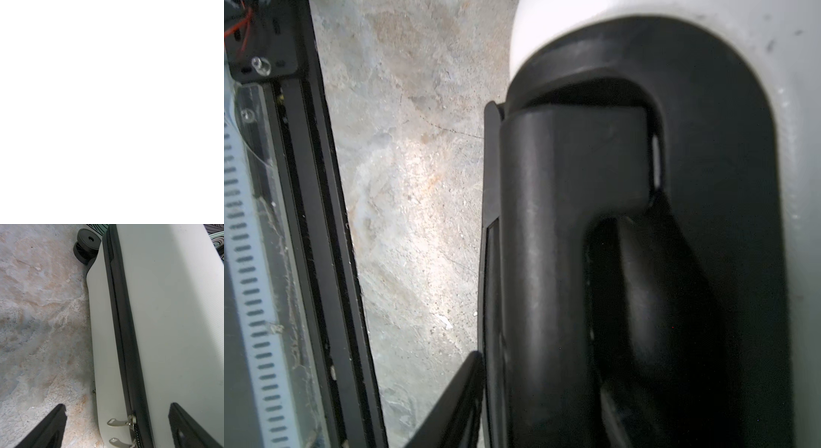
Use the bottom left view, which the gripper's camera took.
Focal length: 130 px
[INFO] remaining stroke from fingertips to the pulls seen at (116, 422) (centimetres): 3.4
[INFO] gripper-frame vertical shift to the pulls seen at (116, 422) (centimetres): down: 7.7
